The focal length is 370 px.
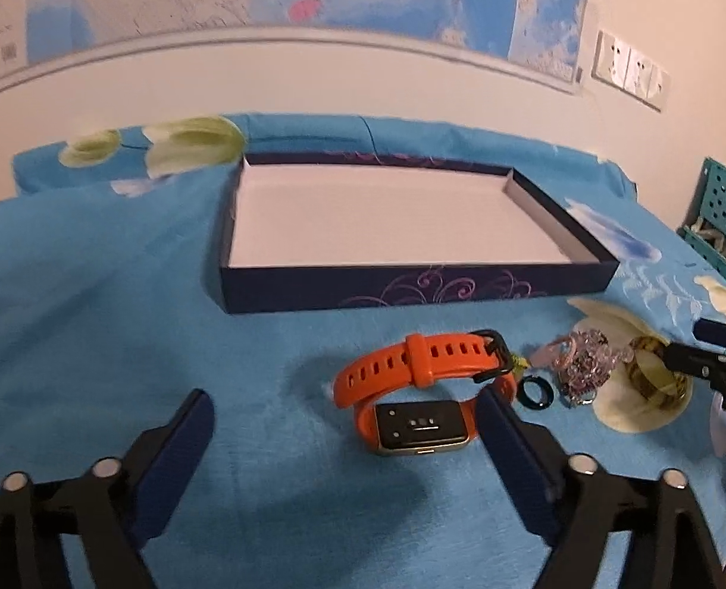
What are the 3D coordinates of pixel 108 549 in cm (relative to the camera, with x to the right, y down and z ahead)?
(-4.4, 4.6, 4.1)

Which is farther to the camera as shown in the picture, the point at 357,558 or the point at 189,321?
the point at 189,321

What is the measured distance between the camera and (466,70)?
0.405 m

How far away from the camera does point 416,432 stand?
14.8 centimetres

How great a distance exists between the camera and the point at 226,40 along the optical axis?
1.039 feet

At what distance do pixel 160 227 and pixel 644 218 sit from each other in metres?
0.635

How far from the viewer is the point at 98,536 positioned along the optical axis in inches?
1.68

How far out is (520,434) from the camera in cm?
8.2

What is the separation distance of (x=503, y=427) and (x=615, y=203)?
1.801ft

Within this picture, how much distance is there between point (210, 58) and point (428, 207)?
29.6cm

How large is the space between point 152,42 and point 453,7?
362 mm

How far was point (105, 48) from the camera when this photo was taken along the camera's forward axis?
0.884 feet

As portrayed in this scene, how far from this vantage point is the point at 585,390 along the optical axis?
175 mm

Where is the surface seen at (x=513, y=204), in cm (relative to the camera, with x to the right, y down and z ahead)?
(16.6, -9.8, 37.1)

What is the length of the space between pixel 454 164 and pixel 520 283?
0.188 metres

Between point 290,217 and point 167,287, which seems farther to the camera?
point 290,217

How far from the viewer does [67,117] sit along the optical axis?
301mm

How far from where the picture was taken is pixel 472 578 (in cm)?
10.6

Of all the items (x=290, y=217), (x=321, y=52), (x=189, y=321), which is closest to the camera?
(x=189, y=321)

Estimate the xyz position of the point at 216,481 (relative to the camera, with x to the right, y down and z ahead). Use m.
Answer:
(-0.058, 0.075, 0.125)

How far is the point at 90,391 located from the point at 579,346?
269mm

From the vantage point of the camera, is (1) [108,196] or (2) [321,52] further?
(2) [321,52]

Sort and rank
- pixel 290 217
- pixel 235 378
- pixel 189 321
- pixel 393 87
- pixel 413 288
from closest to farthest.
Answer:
pixel 235 378
pixel 189 321
pixel 413 288
pixel 290 217
pixel 393 87
